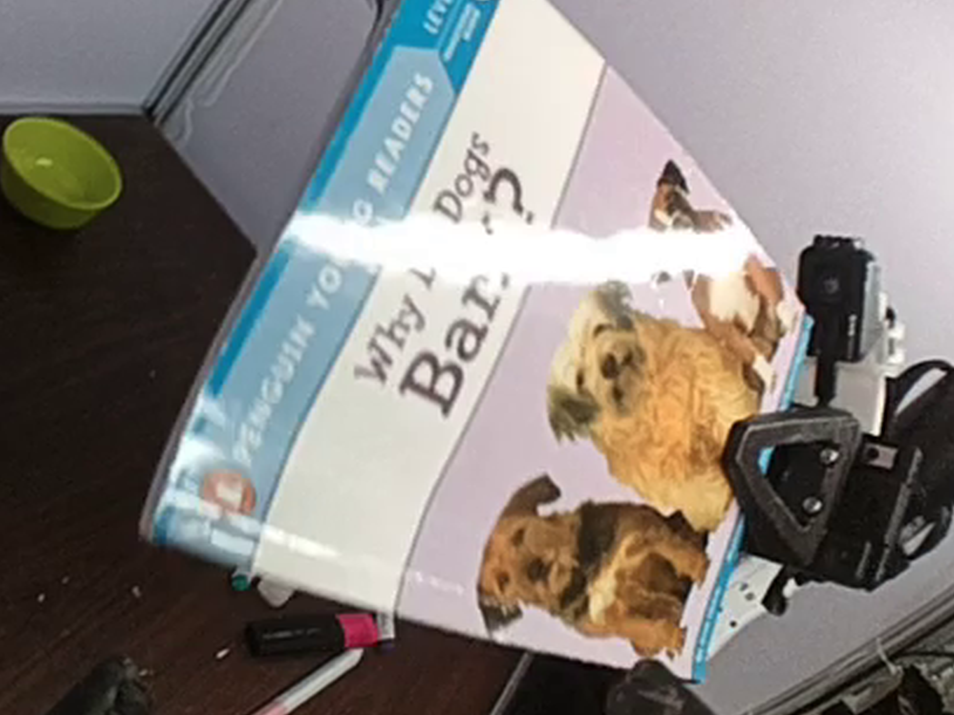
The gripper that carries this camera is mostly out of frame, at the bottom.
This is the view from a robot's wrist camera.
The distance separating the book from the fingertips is 99 millimeters.
